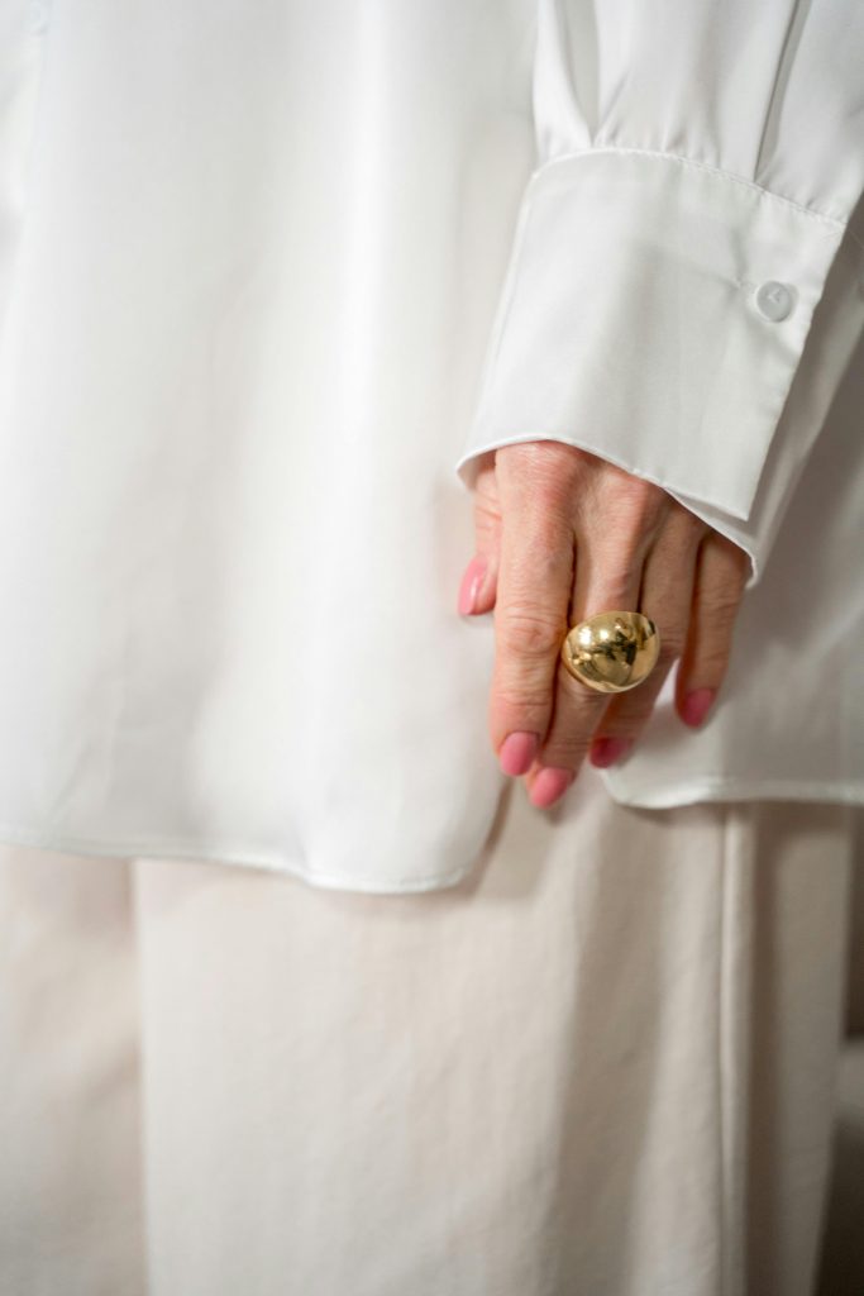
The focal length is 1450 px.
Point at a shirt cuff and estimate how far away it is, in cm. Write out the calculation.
Location: (653, 319)
Edges: (471, 486), (750, 182)
Size in pixels = √((750 − 471)² + (486 − 182)²) = 413 px
True size ≈ 10.1 cm
Distance from the camera = focal length × true size / size in pixels = 1450 × 10.1 / 413 = 35.5 cm
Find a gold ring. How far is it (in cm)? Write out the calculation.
Location: (611, 651)
Edges: (562, 660), (659, 641)
Size in pixels = √((659 − 562)² + (660 − 641)²) = 99 px
True size ≈ 2.4 cm
Distance from the camera = focal length × true size / size in pixels = 1450 × 2.4 / 99 = 35.2 cm
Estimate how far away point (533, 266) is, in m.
0.36
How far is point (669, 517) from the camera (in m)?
0.36
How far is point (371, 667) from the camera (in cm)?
37.2
